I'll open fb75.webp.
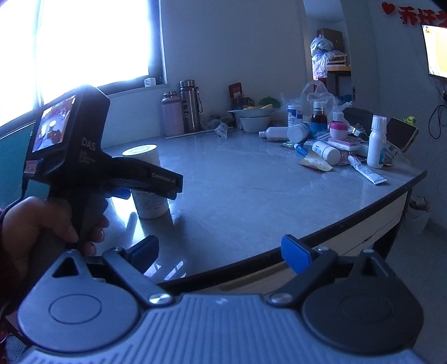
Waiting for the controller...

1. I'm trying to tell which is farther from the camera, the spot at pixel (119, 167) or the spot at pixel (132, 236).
the spot at pixel (132, 236)
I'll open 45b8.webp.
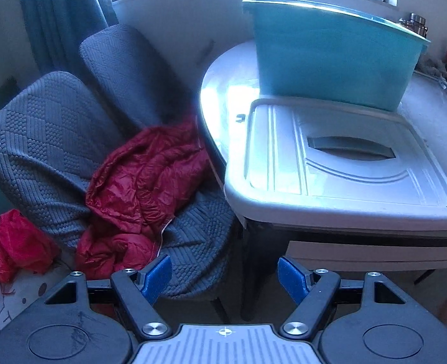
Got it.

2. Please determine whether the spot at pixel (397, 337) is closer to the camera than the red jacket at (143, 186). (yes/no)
yes
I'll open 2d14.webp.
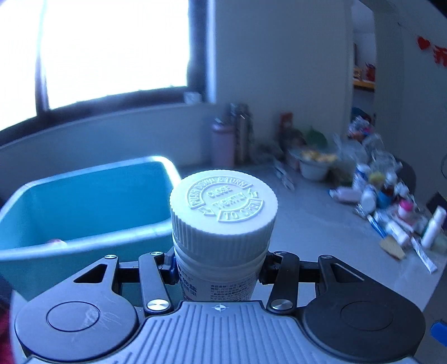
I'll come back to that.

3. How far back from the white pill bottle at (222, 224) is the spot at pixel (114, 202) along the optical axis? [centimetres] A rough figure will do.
32 cm
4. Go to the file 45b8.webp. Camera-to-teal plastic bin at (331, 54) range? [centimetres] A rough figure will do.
31 cm
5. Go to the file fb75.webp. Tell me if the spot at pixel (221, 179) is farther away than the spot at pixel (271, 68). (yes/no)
no
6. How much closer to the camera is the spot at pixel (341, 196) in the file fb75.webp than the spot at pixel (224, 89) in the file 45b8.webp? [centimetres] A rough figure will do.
18 cm
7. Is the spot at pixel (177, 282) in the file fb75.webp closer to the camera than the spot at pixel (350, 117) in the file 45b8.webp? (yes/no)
yes
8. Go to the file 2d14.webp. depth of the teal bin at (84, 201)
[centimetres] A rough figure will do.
37 cm
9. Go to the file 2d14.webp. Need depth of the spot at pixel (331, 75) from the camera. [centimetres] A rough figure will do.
89 cm
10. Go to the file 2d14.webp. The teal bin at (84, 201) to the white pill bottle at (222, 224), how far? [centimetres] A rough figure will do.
41 cm
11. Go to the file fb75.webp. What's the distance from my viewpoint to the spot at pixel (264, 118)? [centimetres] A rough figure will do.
68 cm
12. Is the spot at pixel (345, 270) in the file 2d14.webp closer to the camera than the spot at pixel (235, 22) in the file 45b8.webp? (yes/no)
yes
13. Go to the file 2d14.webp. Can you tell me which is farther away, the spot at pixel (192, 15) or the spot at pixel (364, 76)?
the spot at pixel (364, 76)
